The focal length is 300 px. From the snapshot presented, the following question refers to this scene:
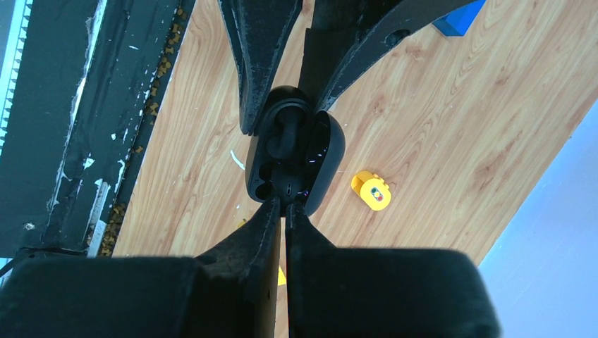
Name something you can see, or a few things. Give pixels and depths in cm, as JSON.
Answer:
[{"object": "black earbud", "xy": [288, 188], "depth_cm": 14.4}]

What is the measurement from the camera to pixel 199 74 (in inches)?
13.96

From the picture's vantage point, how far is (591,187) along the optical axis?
0.553 meters

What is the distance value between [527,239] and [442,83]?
1.328ft

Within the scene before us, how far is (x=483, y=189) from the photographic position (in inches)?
22.63

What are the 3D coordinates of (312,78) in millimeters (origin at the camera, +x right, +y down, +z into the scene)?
(8, -43, 145)

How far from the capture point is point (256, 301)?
0.212ft

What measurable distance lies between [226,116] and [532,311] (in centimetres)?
66.7

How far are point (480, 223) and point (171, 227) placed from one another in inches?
22.96

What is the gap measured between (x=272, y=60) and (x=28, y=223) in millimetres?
410

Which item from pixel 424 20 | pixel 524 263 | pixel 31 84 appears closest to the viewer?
pixel 424 20

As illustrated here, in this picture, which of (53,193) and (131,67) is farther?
(53,193)

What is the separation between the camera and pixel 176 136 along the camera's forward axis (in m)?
0.374

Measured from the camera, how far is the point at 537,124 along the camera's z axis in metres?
0.549

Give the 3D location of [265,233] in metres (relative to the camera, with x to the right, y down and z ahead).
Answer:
(-0.010, 0.021, 0.098)

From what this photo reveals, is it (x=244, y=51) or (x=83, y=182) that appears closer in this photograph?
(x=244, y=51)

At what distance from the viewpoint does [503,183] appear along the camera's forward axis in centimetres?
58.4

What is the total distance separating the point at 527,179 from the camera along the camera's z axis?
60.1 cm
